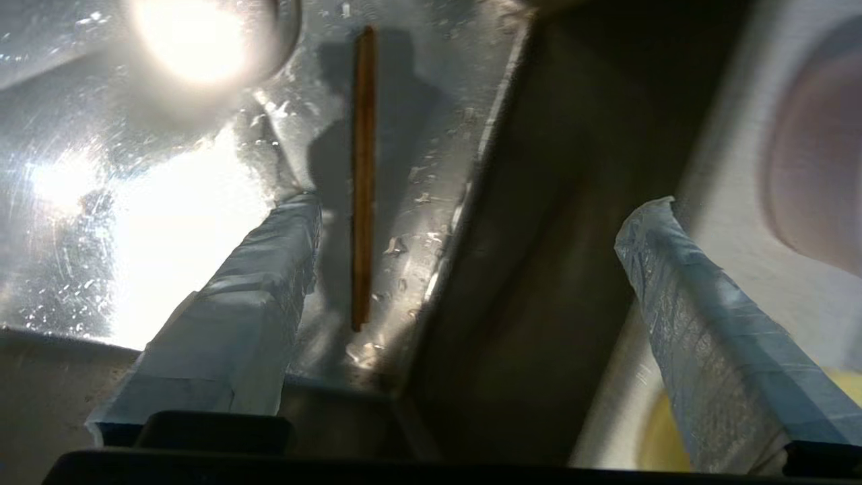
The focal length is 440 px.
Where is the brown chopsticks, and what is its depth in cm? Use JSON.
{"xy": [363, 175], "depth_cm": 35.9}
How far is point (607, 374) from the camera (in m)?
0.223
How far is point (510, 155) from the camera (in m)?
0.355
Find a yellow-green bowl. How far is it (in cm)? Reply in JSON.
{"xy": [656, 438], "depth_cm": 21.3}
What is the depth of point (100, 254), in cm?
31.2
